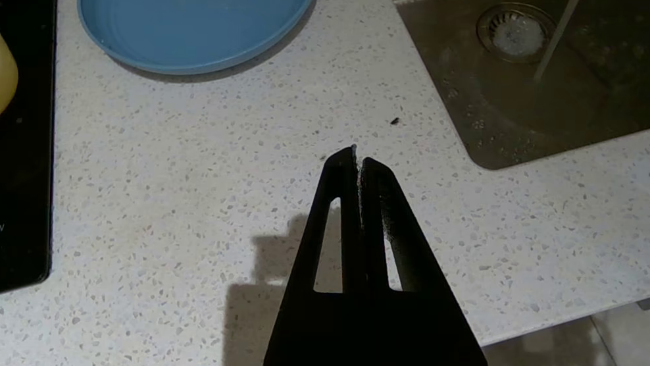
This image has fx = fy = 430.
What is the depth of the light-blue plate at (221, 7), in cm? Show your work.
True size ≈ 18.7 cm
Edges: (78, 7), (308, 7)
Size in the image = 308 - 78 = 230 px
Distance from the camera = focal length · true size / size in the image = 430 · 18.7 / 230 = 35.0 cm
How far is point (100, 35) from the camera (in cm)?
34.2
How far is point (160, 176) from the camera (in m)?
0.304
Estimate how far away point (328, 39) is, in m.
0.350
